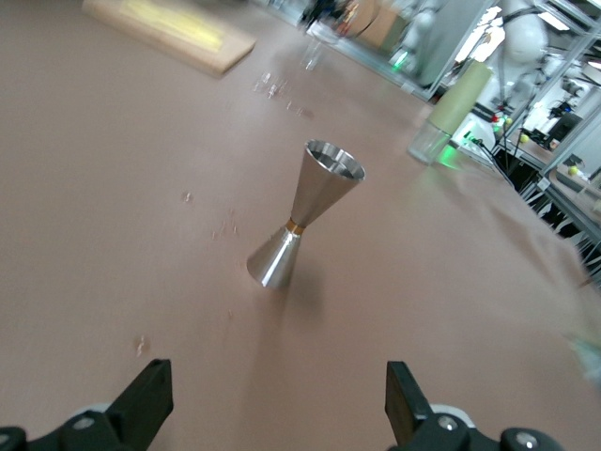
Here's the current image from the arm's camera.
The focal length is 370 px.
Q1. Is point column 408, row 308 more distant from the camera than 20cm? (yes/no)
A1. Yes

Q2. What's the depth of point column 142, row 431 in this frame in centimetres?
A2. Roughly 12.3cm

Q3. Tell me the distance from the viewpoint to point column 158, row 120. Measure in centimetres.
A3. Roughly 41.7cm

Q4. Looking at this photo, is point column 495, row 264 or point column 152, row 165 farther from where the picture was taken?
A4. Point column 495, row 264

